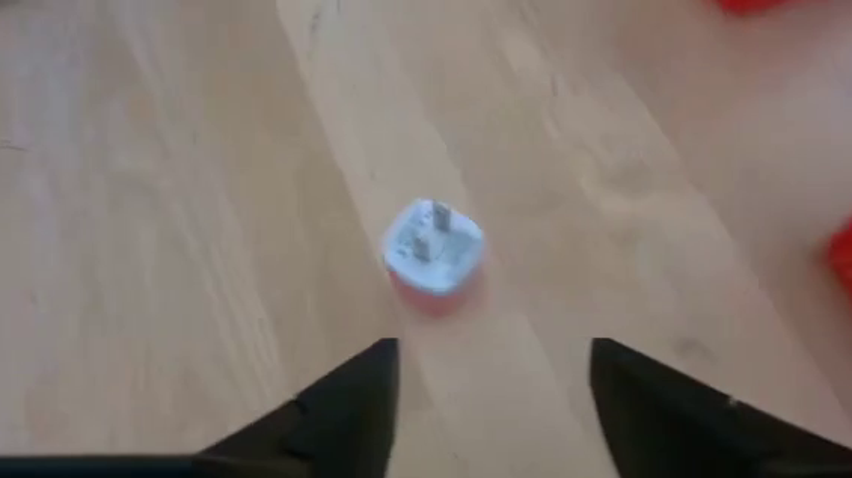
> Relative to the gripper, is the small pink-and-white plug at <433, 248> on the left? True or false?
True
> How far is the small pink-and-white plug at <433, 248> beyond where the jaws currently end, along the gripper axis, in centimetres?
About 6.0 centimetres
